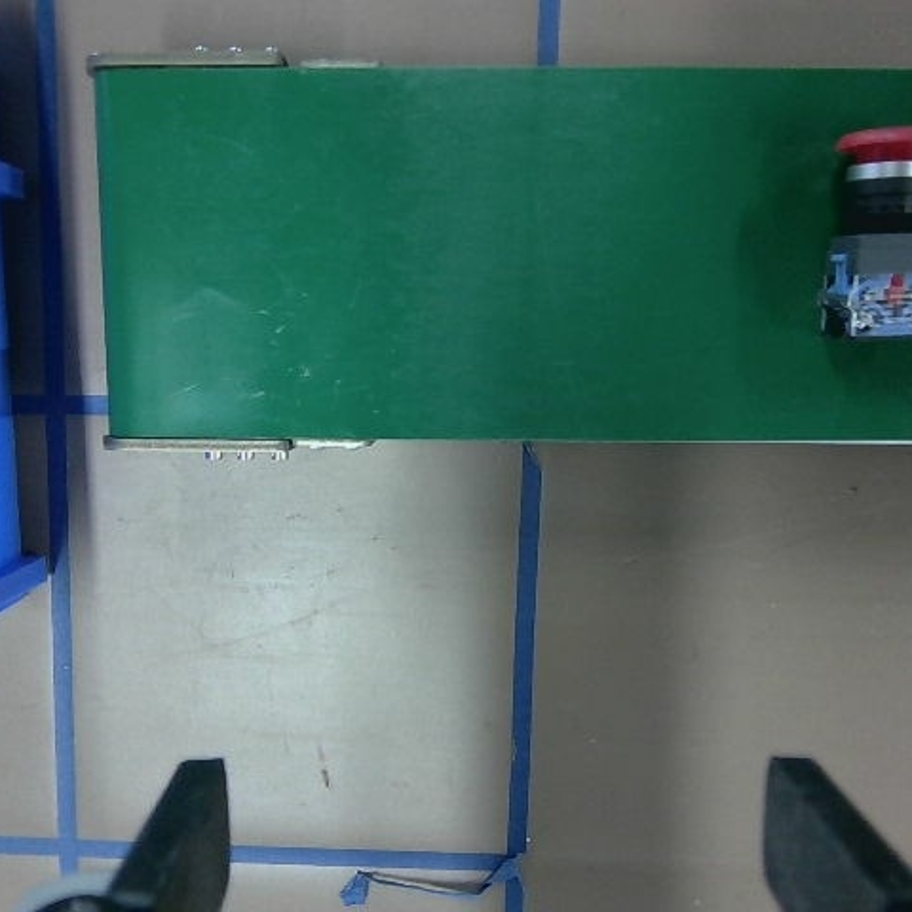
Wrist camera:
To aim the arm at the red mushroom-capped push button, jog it 16 cm right and 16 cm up.
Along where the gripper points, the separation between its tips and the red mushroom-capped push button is 20 cm.
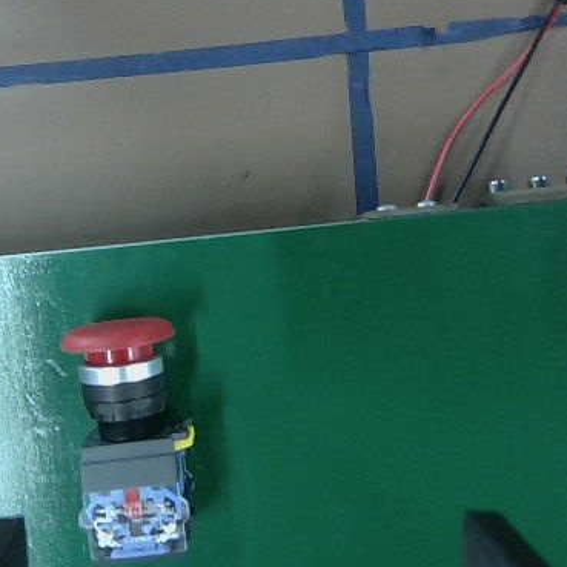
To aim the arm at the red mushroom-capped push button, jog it 4 cm left and 2 cm up.
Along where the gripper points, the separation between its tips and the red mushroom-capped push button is 9 cm.
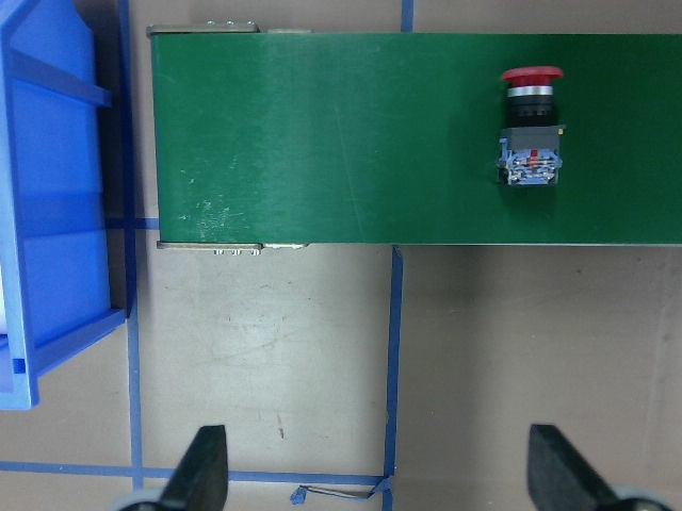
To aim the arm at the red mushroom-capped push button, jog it 12 cm right and 16 cm up.
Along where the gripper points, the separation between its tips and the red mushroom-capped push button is 20 cm.
